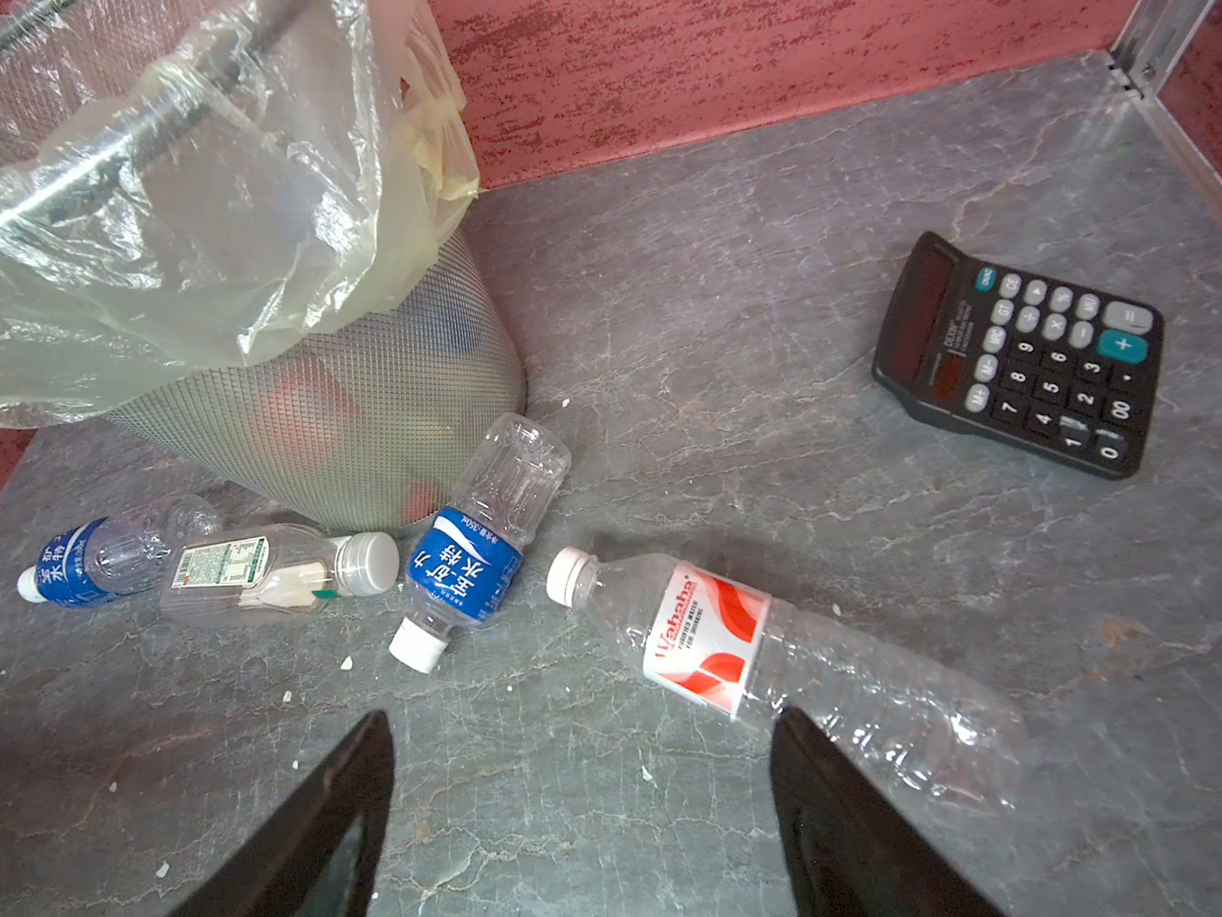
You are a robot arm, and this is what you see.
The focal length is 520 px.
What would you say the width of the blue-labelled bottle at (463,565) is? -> approximately 5.9 cm
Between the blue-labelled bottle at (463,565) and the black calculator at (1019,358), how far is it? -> approximately 35.6 cm
